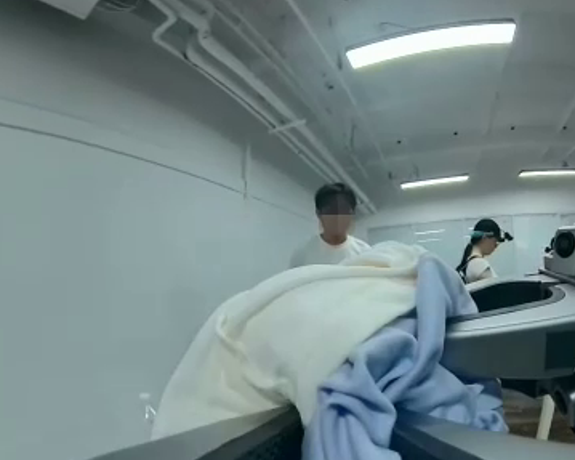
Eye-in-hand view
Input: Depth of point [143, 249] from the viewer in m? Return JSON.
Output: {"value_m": 1.50}
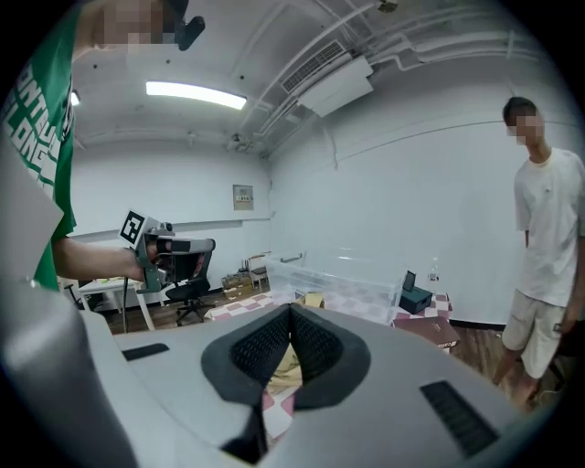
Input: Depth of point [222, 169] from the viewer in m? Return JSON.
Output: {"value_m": 2.50}
